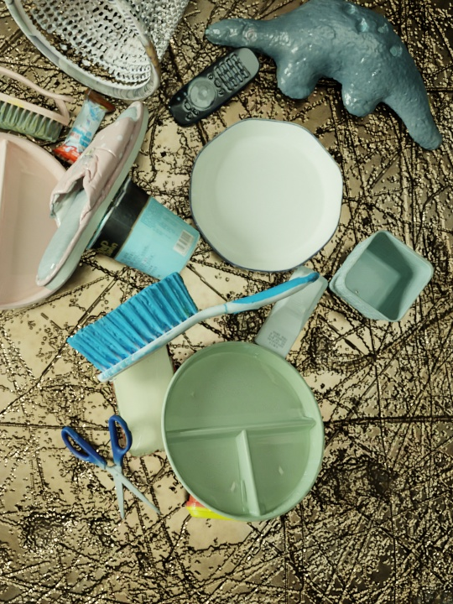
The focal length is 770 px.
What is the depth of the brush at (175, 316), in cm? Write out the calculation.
Opposite edges: (97, 378), (319, 275)
Actual span across the view ≈ 30.6 cm
Span in the image = √((319 - 97)² + (378 - 275)²) = 245 px
Distance = focal length · actual span / span in the image = 770 · 30.6 / 245 = 96.2 cm
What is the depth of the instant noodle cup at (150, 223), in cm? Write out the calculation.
Opposite edges: (107, 212), (189, 259)
Actual span across the view ≈ 12.2 cm
Span in the image = √((189 - 107)² + (259 - 212)²) = 95 px
Distance = focal length · actual span / span in the image = 770 · 12.2 / 95 = 98.9 cm
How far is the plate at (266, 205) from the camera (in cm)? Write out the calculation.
Opposite edges: (189, 195), (342, 195)
Actual span across the view ≈ 20.5 cm
Span in the image = 342 - 189 = 153 px
Distance = focal length · actual span / span in the image = 770 · 20.5 / 153 = 103.2 cm
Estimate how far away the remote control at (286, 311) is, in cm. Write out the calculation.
Opposite edges: (315, 271), (269, 349)
Actual span across the view ≈ 12.2 cm
Span in the image = √((315 - 269)² + (349 - 271)²) = 91 px
Distance = focal length · actual span / span in the image = 770 · 12.2 / 91 = 103.2 cm
